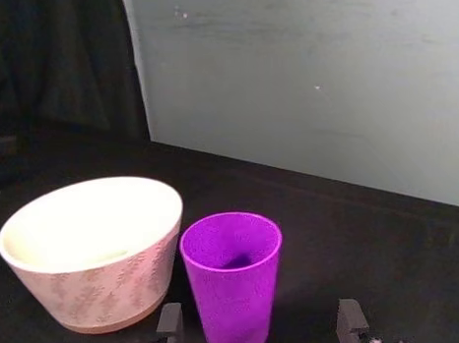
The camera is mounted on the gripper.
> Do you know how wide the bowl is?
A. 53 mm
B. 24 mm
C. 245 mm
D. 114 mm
D
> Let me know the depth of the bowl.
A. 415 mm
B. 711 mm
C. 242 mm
C
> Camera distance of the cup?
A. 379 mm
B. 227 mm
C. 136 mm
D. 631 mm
B
